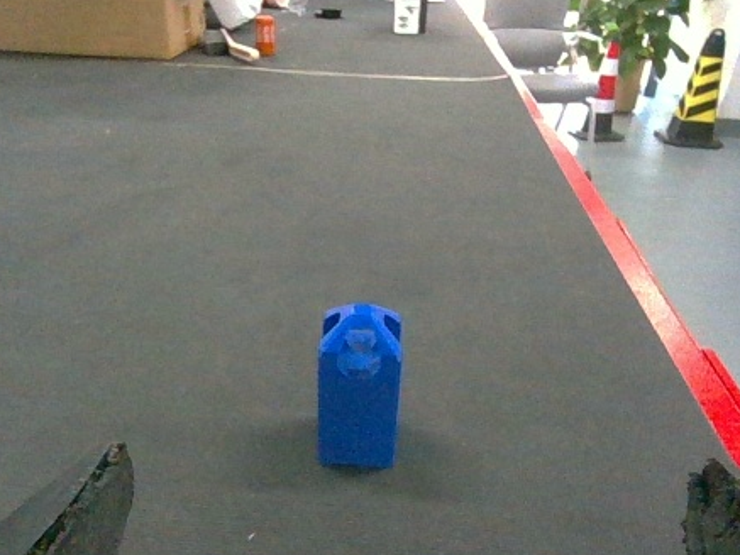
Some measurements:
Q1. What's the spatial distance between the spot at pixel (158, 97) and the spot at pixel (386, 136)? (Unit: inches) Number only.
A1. 17.0

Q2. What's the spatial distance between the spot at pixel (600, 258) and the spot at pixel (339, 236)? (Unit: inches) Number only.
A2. 10.4

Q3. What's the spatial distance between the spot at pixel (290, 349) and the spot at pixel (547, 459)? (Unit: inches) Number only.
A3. 7.9

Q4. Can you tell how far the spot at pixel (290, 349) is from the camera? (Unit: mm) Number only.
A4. 502

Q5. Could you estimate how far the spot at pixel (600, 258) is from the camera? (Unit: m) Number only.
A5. 0.683

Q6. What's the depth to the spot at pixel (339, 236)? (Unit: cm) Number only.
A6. 70.4

